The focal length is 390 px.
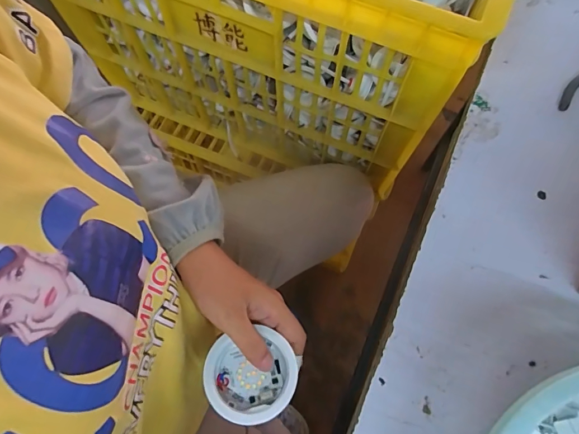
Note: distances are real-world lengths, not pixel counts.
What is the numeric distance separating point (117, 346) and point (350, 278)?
3.326ft

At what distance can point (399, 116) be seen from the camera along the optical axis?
51.8cm

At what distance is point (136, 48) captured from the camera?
653 mm

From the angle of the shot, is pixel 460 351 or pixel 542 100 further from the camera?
pixel 542 100

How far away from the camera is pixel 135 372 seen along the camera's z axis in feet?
0.86

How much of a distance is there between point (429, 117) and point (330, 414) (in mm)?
793

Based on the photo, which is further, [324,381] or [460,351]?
[324,381]

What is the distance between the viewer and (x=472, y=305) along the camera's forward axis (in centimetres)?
33.2

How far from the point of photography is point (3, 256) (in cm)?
18.4

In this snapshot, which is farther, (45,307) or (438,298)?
(438,298)

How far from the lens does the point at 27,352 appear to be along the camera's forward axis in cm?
18.4

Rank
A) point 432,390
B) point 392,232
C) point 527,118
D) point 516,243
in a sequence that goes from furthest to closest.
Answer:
point 392,232 > point 527,118 > point 516,243 > point 432,390

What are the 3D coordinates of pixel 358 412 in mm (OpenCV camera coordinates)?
(54, 154, 306)

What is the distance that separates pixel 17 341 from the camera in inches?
7.18

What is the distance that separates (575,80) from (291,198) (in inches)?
14.24

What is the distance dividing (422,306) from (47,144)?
29.5 cm

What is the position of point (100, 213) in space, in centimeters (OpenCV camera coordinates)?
(-10.7, -0.2, 22.4)

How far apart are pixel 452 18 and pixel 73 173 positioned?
0.34 m

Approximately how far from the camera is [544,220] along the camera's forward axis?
362 millimetres

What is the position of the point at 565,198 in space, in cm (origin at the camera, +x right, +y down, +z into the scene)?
(26.5, -1.8, 36.7)

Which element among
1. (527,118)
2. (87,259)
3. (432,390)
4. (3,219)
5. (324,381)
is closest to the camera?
(3,219)

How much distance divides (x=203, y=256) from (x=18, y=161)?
0.15 m

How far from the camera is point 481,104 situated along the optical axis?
0.41 metres
